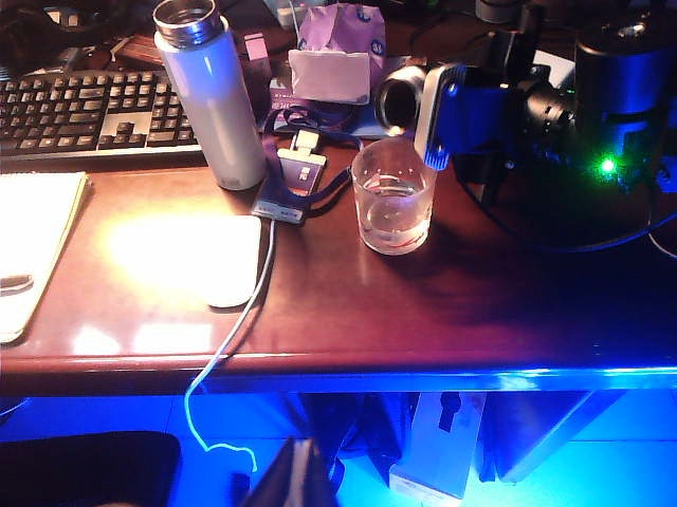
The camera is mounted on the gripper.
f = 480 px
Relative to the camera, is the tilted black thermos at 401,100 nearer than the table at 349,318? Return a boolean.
True

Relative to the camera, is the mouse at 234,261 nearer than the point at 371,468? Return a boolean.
True

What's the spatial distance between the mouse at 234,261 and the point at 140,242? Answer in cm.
11.9

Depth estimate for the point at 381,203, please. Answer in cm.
43.7

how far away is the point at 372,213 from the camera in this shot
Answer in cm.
45.4

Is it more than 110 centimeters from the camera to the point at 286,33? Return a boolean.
False

